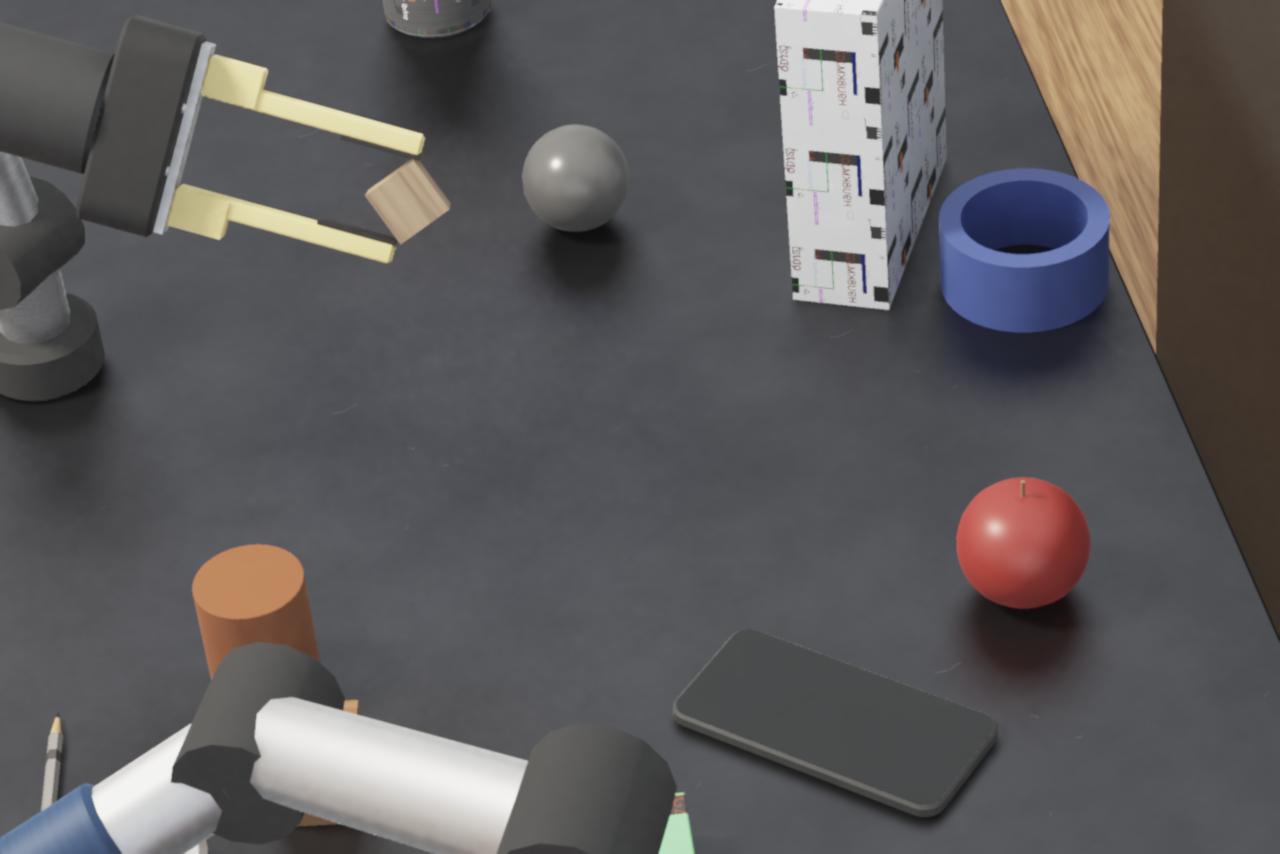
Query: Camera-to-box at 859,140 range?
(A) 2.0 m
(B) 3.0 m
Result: A
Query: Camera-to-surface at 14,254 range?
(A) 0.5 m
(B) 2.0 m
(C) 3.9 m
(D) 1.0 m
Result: B
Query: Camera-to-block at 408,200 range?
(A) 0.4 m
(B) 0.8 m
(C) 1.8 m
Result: C
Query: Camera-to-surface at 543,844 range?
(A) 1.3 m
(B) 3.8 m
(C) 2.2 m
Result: A
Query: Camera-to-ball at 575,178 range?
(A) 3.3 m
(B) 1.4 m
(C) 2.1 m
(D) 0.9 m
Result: C
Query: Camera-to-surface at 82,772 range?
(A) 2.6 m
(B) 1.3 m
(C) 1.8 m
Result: C
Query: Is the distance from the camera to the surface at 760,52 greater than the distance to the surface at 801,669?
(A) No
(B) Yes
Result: B
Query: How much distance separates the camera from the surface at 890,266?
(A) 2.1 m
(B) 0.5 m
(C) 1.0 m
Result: A
